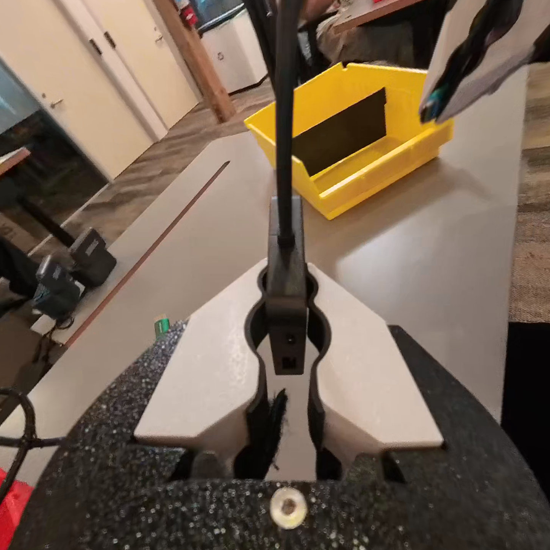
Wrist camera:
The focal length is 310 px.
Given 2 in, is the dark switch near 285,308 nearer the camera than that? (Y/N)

N

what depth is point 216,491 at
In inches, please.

Roughly 1.9 in

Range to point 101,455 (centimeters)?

Roughly 5.9 cm

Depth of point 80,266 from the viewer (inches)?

Roughly 22.7 in

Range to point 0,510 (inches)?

Roughly 10.0 in

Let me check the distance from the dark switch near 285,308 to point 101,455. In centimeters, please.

Roughly 5.8 cm

